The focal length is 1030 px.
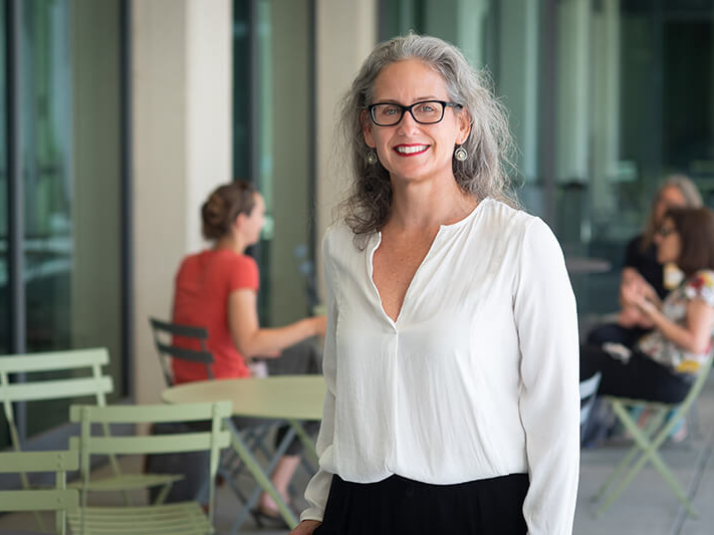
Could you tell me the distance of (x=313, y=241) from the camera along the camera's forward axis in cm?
922

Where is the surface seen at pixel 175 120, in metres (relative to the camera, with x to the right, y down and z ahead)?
(-1.07, -0.86, 6.01)

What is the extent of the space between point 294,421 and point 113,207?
2706mm

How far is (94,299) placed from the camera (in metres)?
5.78

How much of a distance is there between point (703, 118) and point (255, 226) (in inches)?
287

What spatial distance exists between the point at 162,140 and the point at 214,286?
1.91 meters

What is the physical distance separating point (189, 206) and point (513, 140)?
12.8 ft

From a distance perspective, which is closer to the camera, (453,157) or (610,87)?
(453,157)

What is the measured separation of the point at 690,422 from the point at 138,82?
4189 millimetres

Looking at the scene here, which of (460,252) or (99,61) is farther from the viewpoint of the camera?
(99,61)

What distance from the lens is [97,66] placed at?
5789 mm

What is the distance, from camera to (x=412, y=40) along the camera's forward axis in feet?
6.32

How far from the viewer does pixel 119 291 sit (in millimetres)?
6016

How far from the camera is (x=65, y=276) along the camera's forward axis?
5448 mm

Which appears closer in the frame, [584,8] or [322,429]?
[322,429]

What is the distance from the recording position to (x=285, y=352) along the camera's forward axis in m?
5.45

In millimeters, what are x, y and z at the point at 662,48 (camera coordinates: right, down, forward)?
(3193, -2290, 10761)

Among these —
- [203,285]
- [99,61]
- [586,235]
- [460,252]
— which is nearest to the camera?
[460,252]

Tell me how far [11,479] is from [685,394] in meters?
3.23

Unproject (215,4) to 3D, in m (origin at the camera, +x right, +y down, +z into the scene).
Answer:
(-0.88, -1.63, 6.34)

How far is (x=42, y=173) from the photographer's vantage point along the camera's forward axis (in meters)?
5.18

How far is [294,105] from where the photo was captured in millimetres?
8957

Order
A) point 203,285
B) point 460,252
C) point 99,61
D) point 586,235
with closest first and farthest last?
point 460,252, point 203,285, point 99,61, point 586,235
